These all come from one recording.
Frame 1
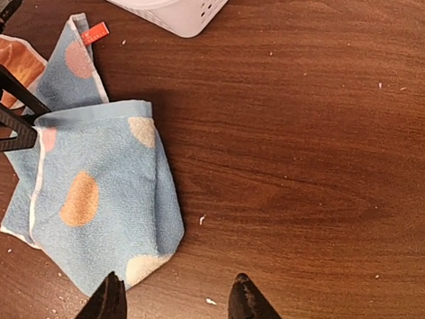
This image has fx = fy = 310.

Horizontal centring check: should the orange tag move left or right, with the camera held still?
right

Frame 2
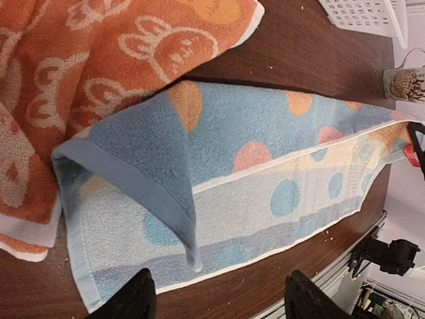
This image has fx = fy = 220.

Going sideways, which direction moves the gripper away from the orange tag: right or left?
left

